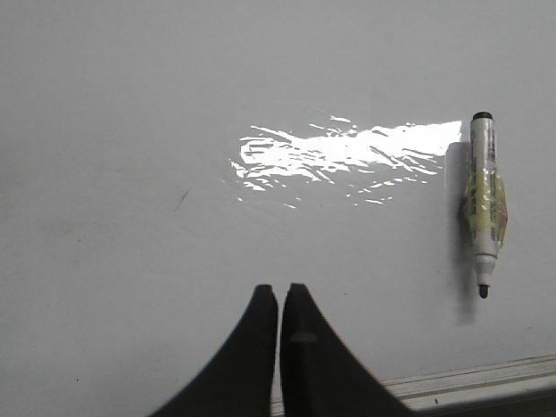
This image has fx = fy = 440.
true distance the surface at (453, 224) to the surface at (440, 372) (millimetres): 88
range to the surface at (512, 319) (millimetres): 256
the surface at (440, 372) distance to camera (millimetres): 242
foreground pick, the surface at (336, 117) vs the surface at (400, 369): surface at (400, 369)
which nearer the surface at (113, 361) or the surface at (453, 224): surface at (113, 361)
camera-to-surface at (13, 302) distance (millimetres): 234
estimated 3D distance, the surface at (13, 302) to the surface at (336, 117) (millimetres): 218
